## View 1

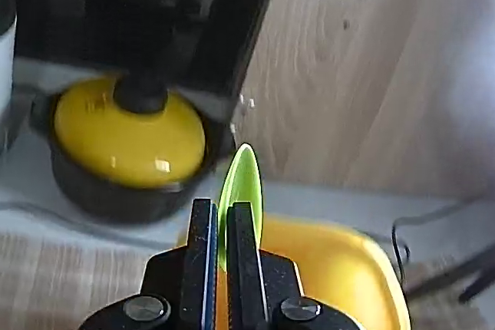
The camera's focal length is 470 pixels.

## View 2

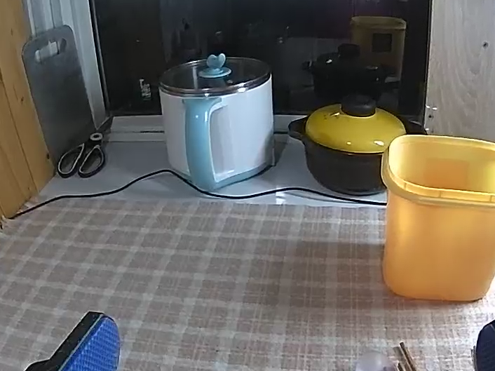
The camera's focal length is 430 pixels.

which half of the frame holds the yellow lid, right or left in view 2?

right

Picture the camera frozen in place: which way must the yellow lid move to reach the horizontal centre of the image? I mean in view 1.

right

